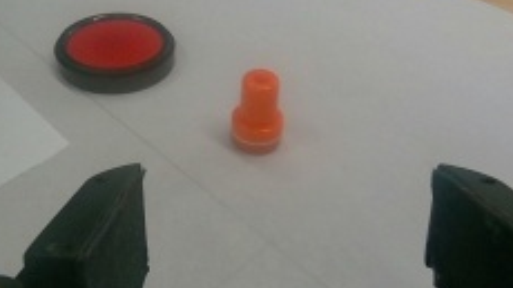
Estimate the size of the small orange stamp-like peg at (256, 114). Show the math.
True span ≈ 4.0 cm
Edges: (256, 70), (256, 152)
Span in pixels = 152 - 70 = 82 px
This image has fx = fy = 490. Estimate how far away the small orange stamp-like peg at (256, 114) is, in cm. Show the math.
Depth = focal length × true span / span in pixels = 490 × 4.0 / 82 = 23.9 cm
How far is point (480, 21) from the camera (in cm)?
36.2
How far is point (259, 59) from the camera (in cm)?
30.6
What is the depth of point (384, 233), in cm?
21.6
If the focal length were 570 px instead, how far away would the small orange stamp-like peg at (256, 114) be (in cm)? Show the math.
Depth = focal length × true span / span in pixels = 570 × 4.0 / 82 = 27.8 cm
